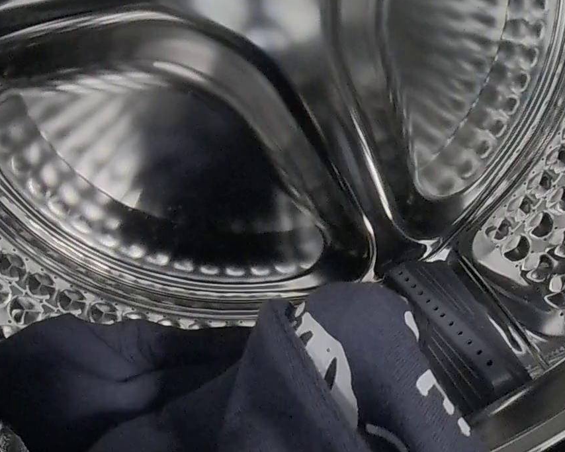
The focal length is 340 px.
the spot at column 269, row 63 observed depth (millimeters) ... 216
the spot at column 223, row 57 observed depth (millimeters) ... 214
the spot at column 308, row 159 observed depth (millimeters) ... 249
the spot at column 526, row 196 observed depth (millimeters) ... 209
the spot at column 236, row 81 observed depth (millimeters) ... 223
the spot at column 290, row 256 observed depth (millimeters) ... 299
